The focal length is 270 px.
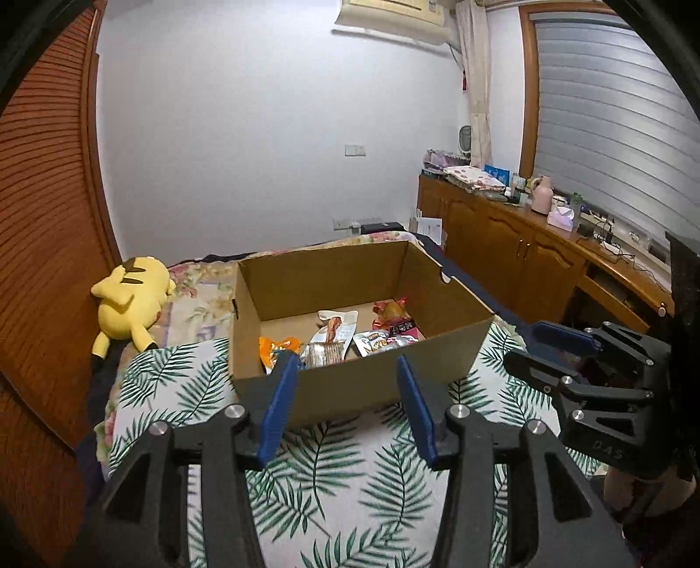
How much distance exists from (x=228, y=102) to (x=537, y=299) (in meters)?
2.31

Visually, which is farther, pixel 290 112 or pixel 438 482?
pixel 290 112

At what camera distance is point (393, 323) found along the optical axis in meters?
0.44

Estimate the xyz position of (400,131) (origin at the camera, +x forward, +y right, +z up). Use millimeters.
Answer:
(1881, 429, 1288)

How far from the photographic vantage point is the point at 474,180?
154.0 cm

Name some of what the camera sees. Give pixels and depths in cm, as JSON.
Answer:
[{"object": "bed", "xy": [350, 472], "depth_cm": 25.4}, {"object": "snack-filled cardboard box", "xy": [350, 389], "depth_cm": 27.4}]

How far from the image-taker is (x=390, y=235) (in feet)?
4.70

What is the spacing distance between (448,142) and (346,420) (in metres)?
2.46

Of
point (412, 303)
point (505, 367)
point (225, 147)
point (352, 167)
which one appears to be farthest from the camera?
point (352, 167)

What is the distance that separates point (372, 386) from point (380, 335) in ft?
0.47

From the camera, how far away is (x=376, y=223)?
2263mm

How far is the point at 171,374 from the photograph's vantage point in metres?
0.35

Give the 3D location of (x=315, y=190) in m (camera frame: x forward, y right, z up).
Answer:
(1.953, -0.245, 0.763)

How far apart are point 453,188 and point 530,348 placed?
1.42 meters

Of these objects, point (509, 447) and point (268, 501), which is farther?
point (268, 501)

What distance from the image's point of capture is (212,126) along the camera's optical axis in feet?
4.62

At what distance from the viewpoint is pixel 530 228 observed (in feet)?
3.99

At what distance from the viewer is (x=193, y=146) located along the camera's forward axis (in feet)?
4.70
